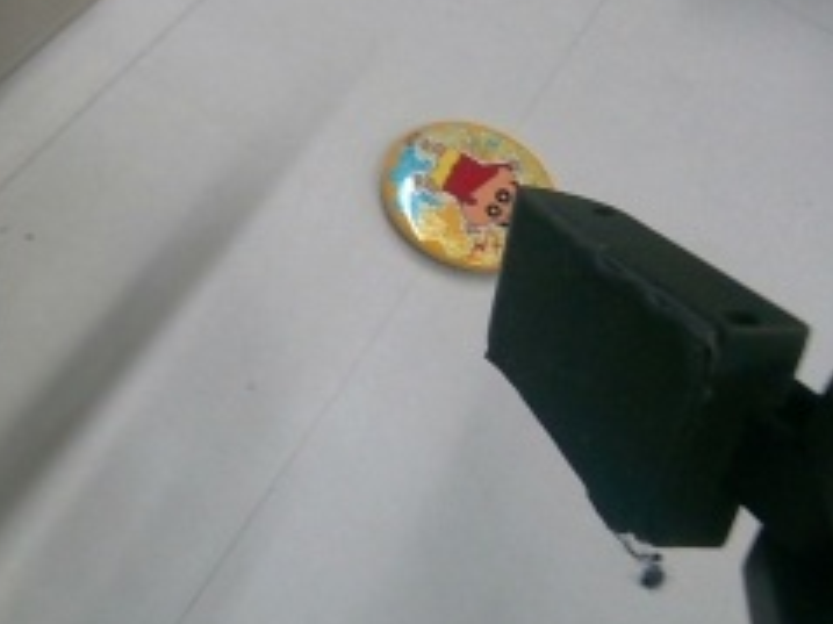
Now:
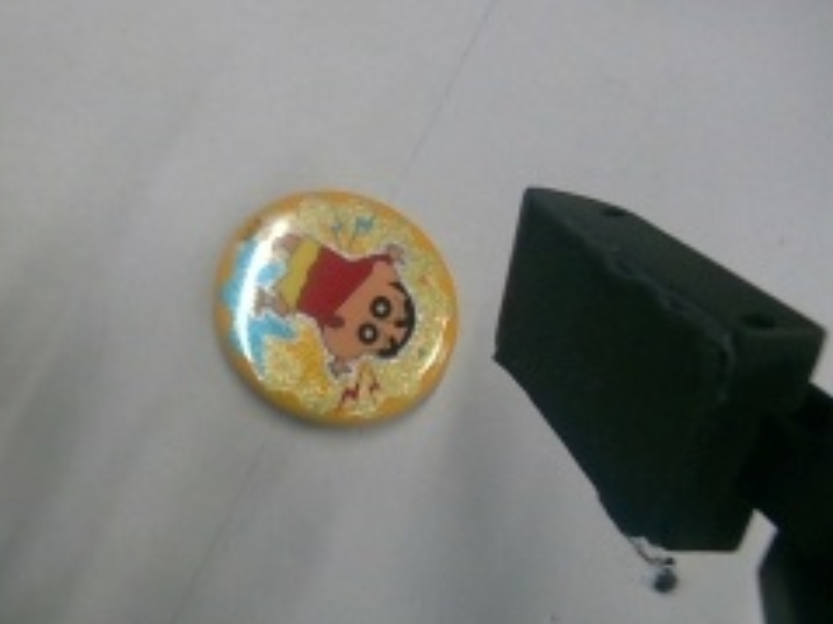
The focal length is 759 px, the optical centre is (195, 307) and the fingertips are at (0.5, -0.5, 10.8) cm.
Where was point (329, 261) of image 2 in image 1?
[467, 163]
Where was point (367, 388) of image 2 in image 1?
[492, 245]
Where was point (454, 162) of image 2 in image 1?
[558, 118]
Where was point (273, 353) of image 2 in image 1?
[426, 215]
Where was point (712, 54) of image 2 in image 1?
[759, 73]
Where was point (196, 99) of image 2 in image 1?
[374, 54]
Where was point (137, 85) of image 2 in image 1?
[332, 41]
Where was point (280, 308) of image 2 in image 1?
[432, 187]
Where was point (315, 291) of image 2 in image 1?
[457, 180]
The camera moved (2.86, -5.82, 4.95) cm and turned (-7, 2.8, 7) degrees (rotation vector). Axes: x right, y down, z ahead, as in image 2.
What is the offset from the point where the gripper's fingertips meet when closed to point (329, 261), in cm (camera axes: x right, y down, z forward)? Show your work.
Same point in image 1: (467, 163)
Lens distortion: small
Without the rotation = (467, 163) rotated by (7, -2.8, -7) degrees = (409, 37)
Parallax in y = 37 − 261 = -224 px
Pixels from centre = 37 − 307 = -270 px
Depth = (focal length × move down − pixels from centre × move ahead) / parallax = (759 × (-5.82) − (-270) × 4.95) / (-224) = (-4417.38 − (-1336.5)) / (-224) = -3080.88 / (-224) = 13.8 cm
Right of the camera = (x − centre x) × depth / focal length = (329 − 195) × 13.8 / 759 = 2.4 cm
Down from the camera = (y − centre y) × depth / focal length = (261 − 307) × 13.8 / 759 = -0.8 cm
Offset = (right, down, depth) − fingertips = (2.4, -0.8, 13.8) − (0.5, -0.5, 10.8) = (1.9, -0.3, 3.0) cm
Is that point where the fingertips would close? no
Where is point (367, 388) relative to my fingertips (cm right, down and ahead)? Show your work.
Same point in image 1: (492, 245)
Lens distortion: small
Without the rotation = (492, 245) rotated by (7, -2.8, -7) degrees = (440, 118)
Parallax in y = 118 − 388 = -270 px
Pixels from centre = 118 − 307 = -189 px
Depth = (focal length × move down − pixels from centre × move ahead) / parallax = (759 × (-5.82) − (-189) × 4.95) / (-270) = (-4417.38 − (-935.55)) / (-270) = -3481.83 / (-270) = 12.9 cm
Right of the camera = (x − centre x) × depth / focal length = (367 − 195) × 12.9 / 759 = 2.9 cm
Down from the camera = (y − centre y) × depth / focal length = (388 − 307) × 12.9 / 759 = 1.4 cm
Offset = (right, down, depth) − fingertips = (2.9, 1.4, 12.9) − (0.5, -0.5, 10.8) = (2.4, 1.9, 2.1) cm
Is that point where the fingertips would close? no
